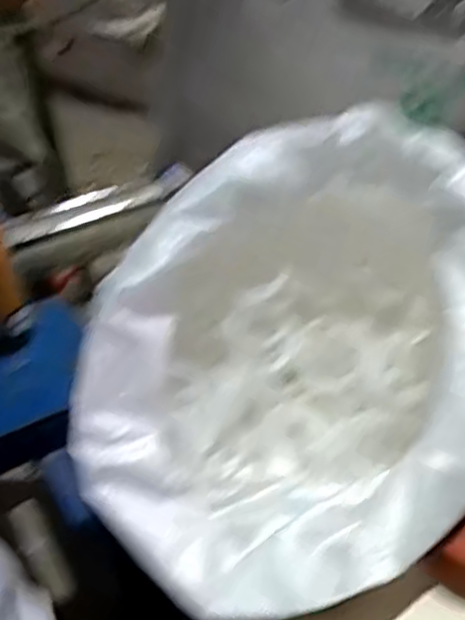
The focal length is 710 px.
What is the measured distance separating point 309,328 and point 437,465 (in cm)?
19.7

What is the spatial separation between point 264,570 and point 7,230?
428 millimetres

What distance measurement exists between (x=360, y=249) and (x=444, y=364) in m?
0.149

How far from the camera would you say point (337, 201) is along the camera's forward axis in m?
0.626

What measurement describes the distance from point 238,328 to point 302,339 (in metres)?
0.061

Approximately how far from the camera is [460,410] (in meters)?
0.496

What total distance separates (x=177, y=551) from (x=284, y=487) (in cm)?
11.8

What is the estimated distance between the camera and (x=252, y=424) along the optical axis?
63.6 centimetres

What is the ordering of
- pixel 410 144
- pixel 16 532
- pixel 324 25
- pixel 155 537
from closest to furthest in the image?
pixel 155 537 < pixel 410 144 < pixel 324 25 < pixel 16 532

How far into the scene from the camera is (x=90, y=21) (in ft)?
8.622

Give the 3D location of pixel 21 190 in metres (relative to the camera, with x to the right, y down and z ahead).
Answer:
(-0.618, -0.348, 2.121)

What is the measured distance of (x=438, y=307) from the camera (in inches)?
22.17

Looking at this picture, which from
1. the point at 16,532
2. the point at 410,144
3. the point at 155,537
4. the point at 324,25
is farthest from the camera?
the point at 16,532

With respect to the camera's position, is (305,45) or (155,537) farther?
(305,45)

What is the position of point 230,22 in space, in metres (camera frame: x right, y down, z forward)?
(-0.003, -0.349, 0.893)

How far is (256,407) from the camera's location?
638 millimetres

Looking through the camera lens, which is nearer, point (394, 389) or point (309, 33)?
point (394, 389)

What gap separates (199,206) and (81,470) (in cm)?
22.1

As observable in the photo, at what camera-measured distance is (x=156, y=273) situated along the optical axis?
1.780ft

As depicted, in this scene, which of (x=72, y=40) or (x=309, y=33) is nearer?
(x=309, y=33)

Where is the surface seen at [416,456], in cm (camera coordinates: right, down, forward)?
(13.5, 10.8, 51.1)

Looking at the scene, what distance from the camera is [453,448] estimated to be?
49.0cm

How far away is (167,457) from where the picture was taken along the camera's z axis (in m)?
0.539
